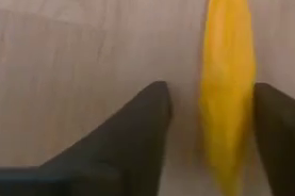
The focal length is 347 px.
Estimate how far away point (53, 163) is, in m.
0.060
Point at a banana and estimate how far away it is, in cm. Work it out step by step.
Position in the image: (227, 77)
Endpoints: (200, 85), (254, 87)
Apparent span = √((254 - 200)² + (87 - 85)²) = 54 px
True span ≈ 1.5 cm
Depth = focal length · true span / apparent span = 347 · 1.5 / 54 = 9.6 cm
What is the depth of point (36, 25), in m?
0.102
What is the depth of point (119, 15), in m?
0.104
